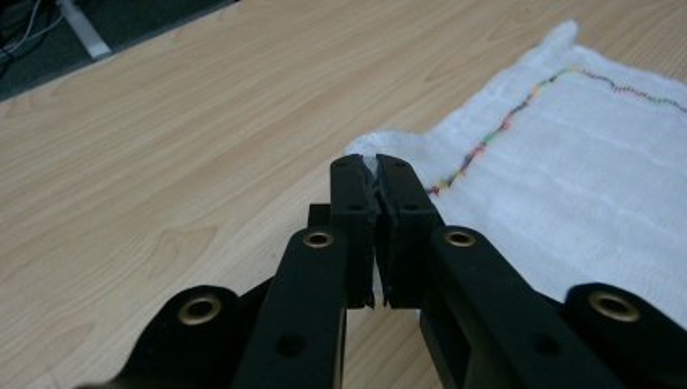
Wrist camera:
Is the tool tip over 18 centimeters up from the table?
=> No
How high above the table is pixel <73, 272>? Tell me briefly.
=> Relative to the table, the height of pixel <73, 272> is 0.0 centimeters.
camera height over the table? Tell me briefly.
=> The lens's height over the table is 16.2 centimeters.
